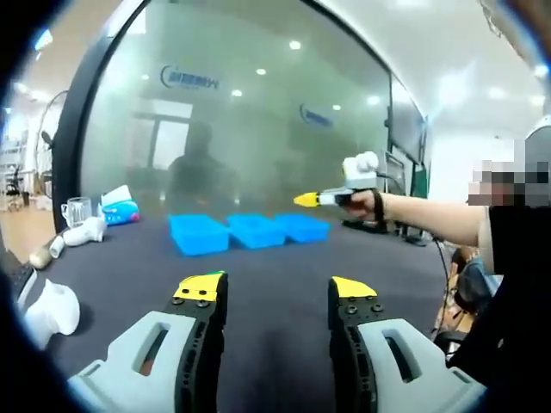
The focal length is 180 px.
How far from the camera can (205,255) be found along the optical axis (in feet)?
1.297

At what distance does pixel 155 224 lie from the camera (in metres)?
0.533

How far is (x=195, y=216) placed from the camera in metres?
0.490

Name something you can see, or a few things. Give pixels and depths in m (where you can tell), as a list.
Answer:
- clear cup [76, 211]
- tissue pack [120, 209]
- frosted glass wall [241, 112]
- dark table [283, 267]: 0.389 m
- white bottle [83, 230]

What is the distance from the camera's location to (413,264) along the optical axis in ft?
1.300

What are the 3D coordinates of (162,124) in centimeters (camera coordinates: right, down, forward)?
(-41.7, -27.3, 49.9)

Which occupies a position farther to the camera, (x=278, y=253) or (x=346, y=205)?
(x=278, y=253)

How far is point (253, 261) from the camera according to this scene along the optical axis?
1.319ft

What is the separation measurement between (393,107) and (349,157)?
0.450m

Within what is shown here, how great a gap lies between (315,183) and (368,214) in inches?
21.70

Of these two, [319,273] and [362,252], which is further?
[362,252]

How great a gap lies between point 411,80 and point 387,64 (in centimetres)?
42.3

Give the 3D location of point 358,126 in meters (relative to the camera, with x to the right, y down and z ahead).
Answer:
(0.507, -0.499, 1.051)

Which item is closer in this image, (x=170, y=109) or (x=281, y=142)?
(x=170, y=109)

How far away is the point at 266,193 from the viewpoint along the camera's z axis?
2.518ft

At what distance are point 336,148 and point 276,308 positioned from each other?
2.980 feet

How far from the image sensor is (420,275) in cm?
32.5

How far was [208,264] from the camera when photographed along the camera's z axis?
1.167 ft
